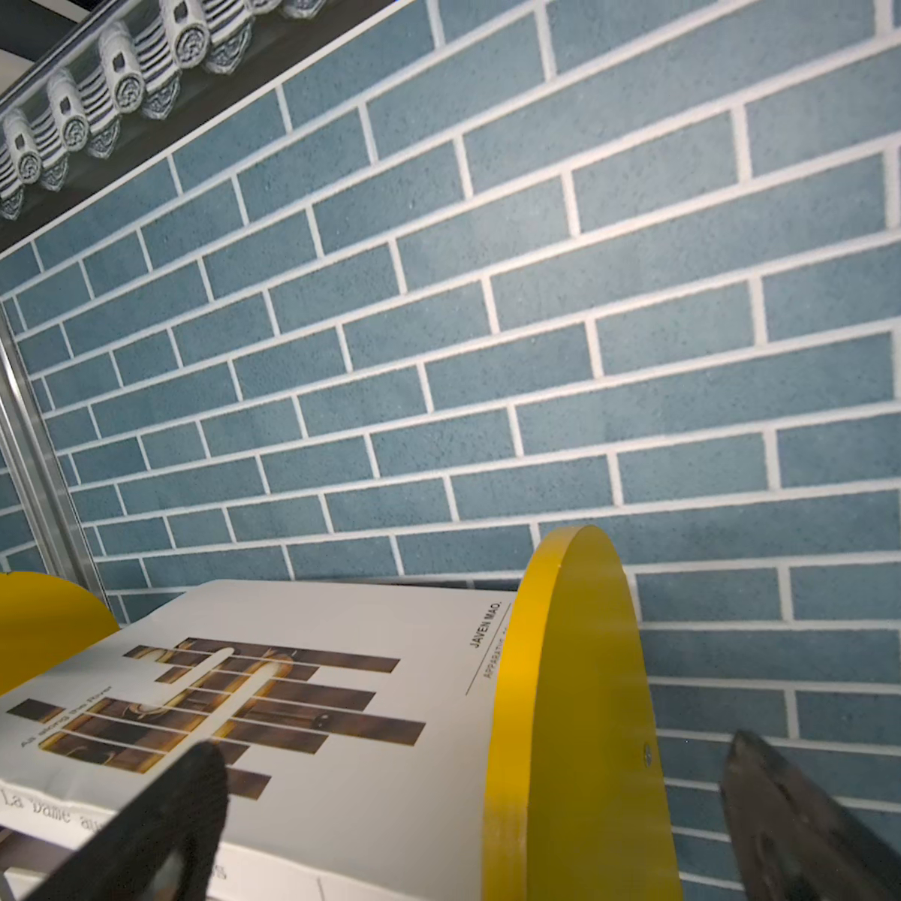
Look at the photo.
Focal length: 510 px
the white LOEWE portrait book lateral position vs fingertips (centimeters; use signs: + is right): -6.6
the white LOEWE portrait book forward separation from the gripper tips along the gripper's axis (centimeters): 13.0
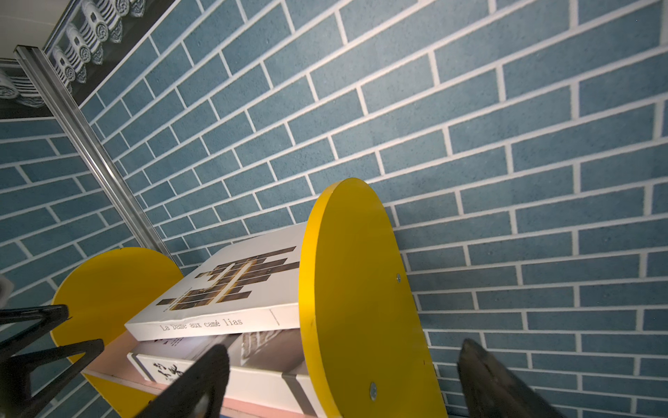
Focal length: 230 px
the white LOEWE book near 237,295 lateral position vs fingertips (centimeters; use signs: + is right): -10.1
the white LOEWE book near 237,295 forward separation from the gripper tips along the gripper's axis (centimeters): 11.9
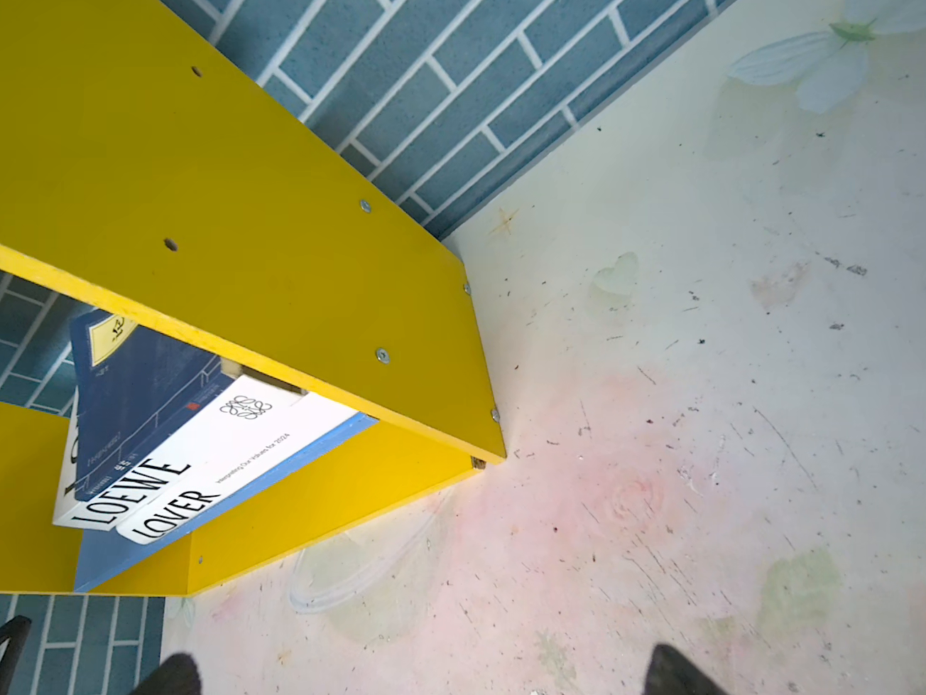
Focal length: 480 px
the navy book near 148,377 lateral position vs fingertips (centimeters; positive means right): -15.9
the navy book near 148,377 forward separation from the gripper tips along the gripper's axis (centimeters): 20.8
